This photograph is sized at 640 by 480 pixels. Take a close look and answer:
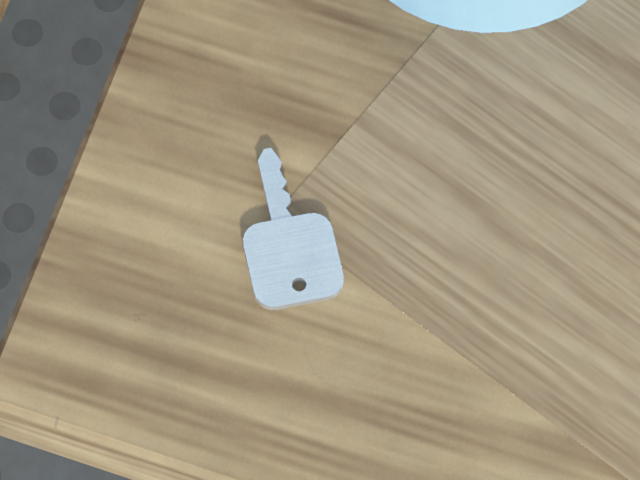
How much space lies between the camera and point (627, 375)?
668 mm

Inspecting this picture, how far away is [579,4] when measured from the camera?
708 mm

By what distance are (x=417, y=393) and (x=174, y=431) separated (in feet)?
0.22

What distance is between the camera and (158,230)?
2.229 feet

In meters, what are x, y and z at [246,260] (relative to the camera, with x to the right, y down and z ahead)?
(-0.020, 0.006, 0.675)

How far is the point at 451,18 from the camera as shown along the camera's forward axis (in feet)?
2.29

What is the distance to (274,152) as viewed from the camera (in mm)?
686

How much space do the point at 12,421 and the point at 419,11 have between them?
16.4cm

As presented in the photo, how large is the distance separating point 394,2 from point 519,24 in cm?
3.6

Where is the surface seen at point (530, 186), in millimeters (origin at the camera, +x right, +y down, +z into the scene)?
(59, -15, 688)

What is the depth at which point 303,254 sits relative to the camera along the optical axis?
675 mm

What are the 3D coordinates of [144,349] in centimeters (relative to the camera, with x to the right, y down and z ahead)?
(-4.7, 3.0, 66.7)

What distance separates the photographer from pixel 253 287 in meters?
0.67

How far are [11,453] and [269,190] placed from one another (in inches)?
27.44

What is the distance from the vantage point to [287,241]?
676mm

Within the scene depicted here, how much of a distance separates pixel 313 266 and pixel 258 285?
1.6cm

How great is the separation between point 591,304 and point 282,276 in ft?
0.28

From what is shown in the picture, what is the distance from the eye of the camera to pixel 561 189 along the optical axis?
68.8 cm
